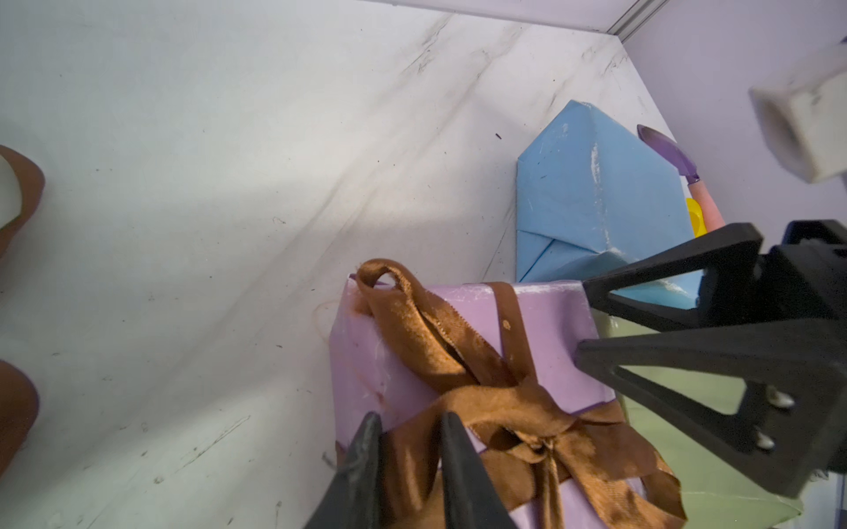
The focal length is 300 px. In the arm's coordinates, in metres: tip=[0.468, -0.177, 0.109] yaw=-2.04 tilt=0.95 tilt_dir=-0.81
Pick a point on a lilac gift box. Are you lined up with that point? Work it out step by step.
Lilac gift box: at (380, 375)
Spot straight below the gripper: (417, 428)
Offset right in the picture ≈ -0.010 m
Offset up in the picture ≈ 0.016 m
Picture right, in the arm's axes = (cos(yaw), sin(yaw)) = (cos(-2.04), sin(-2.04)) = (-0.452, -0.892)
Picture up, in the arm's axes = (-sin(yaw), cos(yaw)) = (0.892, -0.452)
Move = offset right × picture right + offset up × picture up = -0.010 × (-0.452, -0.892) + 0.016 × (0.892, -0.452) = (0.019, 0.002) m
Target = tip + move = (0.468, -0.177) + (0.019, 0.002) = (0.487, -0.175) m
Length of the move = √(0.019² + 0.002²) = 0.019 m
Lined up (within 0.02 m)? 0.019 < 0.02, so yes
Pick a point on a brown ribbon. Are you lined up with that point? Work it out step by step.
Brown ribbon: at (545, 445)
Spot straight below the gripper: (417, 428)
Offset right in the picture ≈ 0.059 m
Offset up in the picture ≈ -0.008 m
Picture right, in the arm's axes = (cos(yaw), sin(yaw)) = (cos(-2.04), sin(-2.04)) = (-0.452, -0.892)
Picture up, in the arm's axes = (-sin(yaw), cos(yaw)) = (0.892, -0.452)
Move = offset right × picture right + offset up × picture up = 0.059 × (-0.452, -0.892) + (-0.008) × (0.892, -0.452) = (-0.034, -0.049) m
Target = tip + move = (0.468, -0.177) + (-0.034, -0.049) = (0.434, -0.226) m
Length of the move = √((-0.034)² + (-0.049)²) = 0.060 m
Lined up (within 0.02 m)? 0.060 ≥ 0.02, so no
